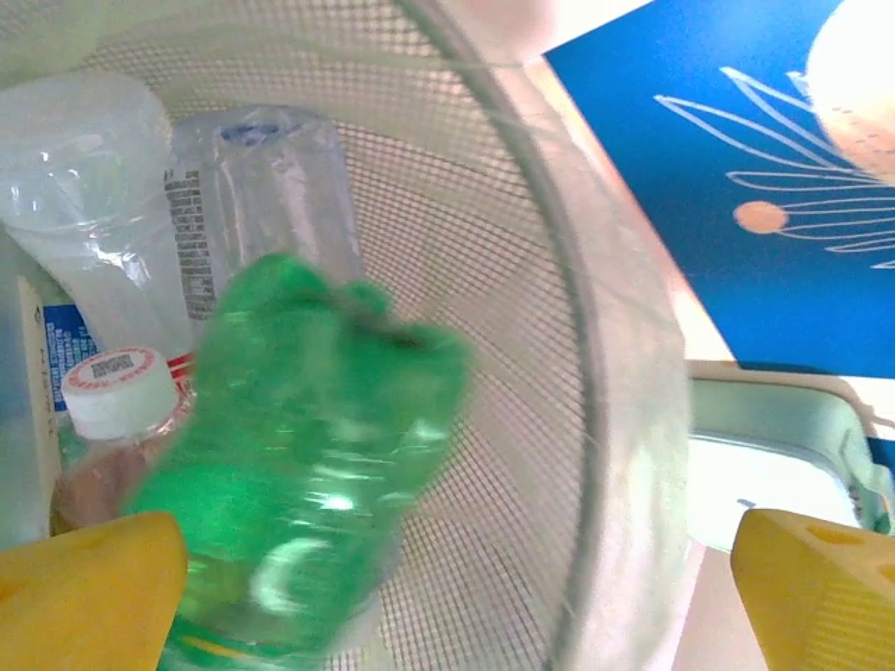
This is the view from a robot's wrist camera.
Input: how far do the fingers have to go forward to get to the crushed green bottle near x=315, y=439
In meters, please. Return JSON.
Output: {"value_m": 0.03}
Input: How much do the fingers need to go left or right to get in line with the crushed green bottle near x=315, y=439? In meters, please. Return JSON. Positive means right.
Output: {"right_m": -0.03}
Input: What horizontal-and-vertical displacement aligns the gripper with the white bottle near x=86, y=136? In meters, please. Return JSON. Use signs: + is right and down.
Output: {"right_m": -0.10, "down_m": -0.06}
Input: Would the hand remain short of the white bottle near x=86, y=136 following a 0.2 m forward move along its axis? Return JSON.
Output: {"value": false}
